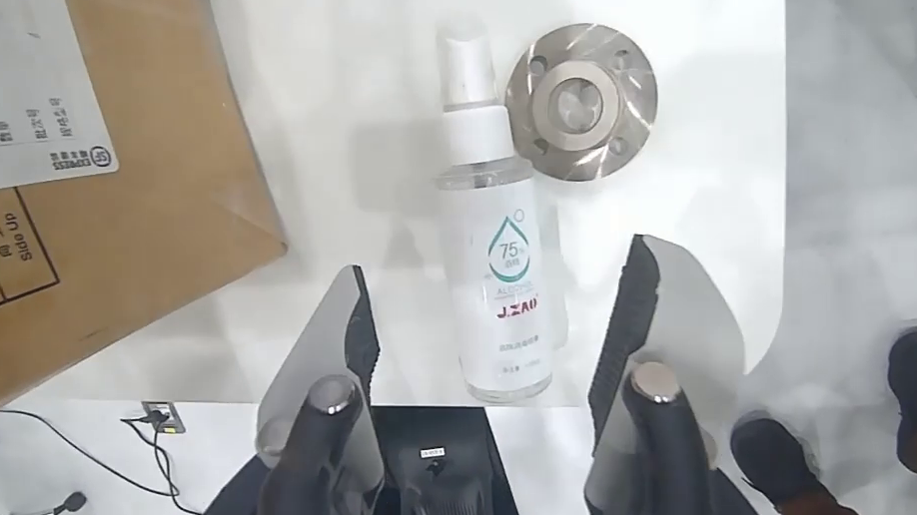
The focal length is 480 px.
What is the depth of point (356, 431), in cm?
8.3
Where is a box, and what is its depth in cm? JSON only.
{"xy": [103, 256], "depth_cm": 15.4}
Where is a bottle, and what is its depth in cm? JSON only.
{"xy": [489, 234], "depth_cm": 15.9}
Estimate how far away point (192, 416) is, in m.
1.24
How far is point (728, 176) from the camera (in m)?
0.18
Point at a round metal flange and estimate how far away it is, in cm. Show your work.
Location: (582, 87)
Opposite edges: (581, 24), (581, 180)
Size in pixels = 180 − 24 = 156 px
Real size ≈ 5.5 cm
Depth = focal length × real size ÷ size in pixels = 480 × 5.5 ÷ 156 = 16.9 cm
